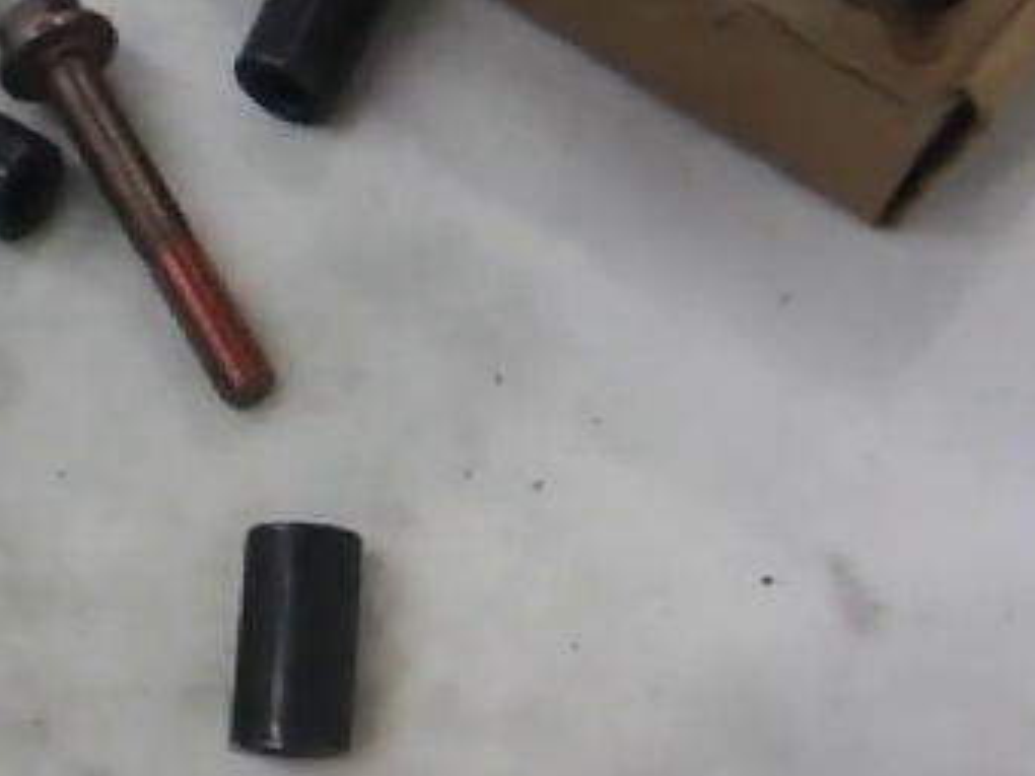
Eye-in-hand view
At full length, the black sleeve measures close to 0.03 m.
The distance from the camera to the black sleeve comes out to 0.20 m.
